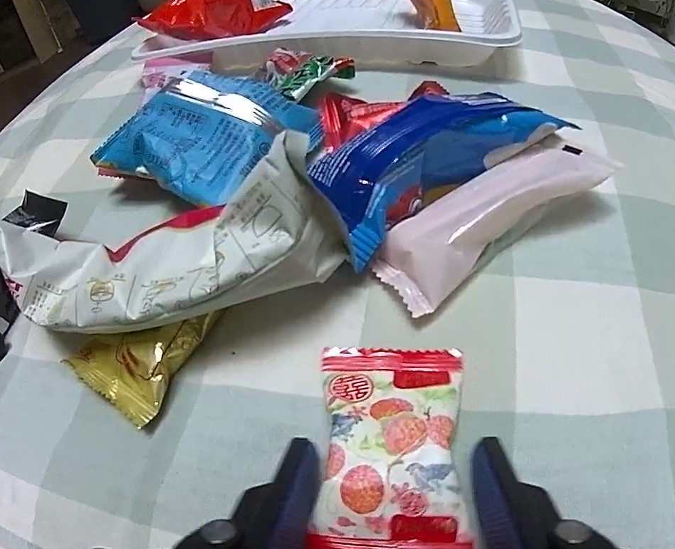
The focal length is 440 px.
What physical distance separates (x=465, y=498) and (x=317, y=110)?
0.602 feet

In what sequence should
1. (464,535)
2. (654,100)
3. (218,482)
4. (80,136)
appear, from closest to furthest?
(464,535) < (218,482) < (654,100) < (80,136)

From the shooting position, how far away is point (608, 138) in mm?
200

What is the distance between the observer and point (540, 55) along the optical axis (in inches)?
10.40

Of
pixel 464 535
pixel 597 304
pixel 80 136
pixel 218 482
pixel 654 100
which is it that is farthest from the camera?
pixel 80 136

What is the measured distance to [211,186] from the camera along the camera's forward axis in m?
0.178

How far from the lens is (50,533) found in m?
0.112

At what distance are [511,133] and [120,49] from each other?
0.420 m

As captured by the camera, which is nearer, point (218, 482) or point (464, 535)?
point (464, 535)

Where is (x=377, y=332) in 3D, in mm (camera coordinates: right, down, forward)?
(13, 20, 145)

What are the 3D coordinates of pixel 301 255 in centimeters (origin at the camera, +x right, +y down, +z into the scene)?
(-1.1, -0.6, 13.3)

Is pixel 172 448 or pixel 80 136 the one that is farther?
pixel 80 136

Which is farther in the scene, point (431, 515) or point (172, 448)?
point (172, 448)

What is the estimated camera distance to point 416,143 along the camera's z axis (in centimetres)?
16.0

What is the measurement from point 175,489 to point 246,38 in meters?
0.269

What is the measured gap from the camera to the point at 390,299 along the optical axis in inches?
6.03

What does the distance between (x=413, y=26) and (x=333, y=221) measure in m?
0.256

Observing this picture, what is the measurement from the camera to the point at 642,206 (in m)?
0.168

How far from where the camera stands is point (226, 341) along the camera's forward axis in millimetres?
151

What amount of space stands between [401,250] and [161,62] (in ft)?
0.763

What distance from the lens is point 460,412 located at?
124 mm

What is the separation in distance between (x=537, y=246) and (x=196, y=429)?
0.466ft

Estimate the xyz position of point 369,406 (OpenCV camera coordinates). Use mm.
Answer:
(9, 38, 123)
